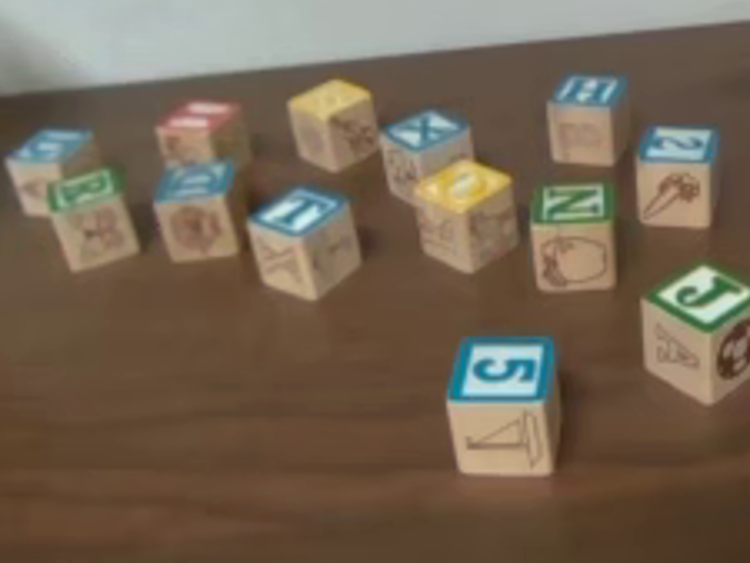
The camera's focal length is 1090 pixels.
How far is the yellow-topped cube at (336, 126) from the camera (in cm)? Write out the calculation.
Real span ≈ 4.0 cm
Endpoints: (322, 84), (348, 163)
Span in the image = √((348 − 322)² + (163 − 84)²) = 83 px
Distance = focal length × real span / span in the image = 1090 × 4.0 / 83 = 52.5 cm
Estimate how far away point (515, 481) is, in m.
0.33
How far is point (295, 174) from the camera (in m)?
0.51
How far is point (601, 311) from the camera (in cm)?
39.8
